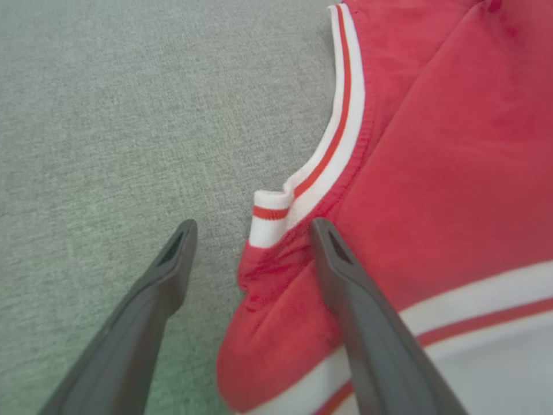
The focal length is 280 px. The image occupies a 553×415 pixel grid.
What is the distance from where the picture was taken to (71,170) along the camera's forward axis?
115 mm

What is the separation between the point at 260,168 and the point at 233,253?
0.138 ft

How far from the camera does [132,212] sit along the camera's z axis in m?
0.110

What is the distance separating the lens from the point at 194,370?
89 millimetres

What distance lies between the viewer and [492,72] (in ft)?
0.509

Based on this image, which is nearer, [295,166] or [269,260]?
[269,260]

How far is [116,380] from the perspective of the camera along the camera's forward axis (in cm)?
5.3

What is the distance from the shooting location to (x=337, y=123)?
140 millimetres

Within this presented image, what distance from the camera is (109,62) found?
155 mm

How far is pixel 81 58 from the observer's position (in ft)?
0.511

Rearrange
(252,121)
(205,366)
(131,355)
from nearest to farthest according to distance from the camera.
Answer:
(131,355) → (205,366) → (252,121)

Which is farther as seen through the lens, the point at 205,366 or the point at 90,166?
the point at 90,166

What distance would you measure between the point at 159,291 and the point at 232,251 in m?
0.038

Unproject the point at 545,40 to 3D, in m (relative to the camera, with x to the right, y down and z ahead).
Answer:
(0.144, -0.090, 0.156)

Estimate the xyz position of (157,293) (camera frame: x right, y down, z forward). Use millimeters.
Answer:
(-33, 23, 73)

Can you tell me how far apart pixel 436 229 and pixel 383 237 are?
2.0cm

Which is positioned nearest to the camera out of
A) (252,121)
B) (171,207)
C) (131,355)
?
(131,355)

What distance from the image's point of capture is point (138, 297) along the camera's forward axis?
2.74 inches

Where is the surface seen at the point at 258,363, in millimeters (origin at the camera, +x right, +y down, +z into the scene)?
(-6, 50, 86)

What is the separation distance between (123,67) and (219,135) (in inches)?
3.07

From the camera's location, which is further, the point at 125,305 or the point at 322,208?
the point at 322,208

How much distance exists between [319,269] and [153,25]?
19.2cm

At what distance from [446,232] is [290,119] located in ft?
0.282
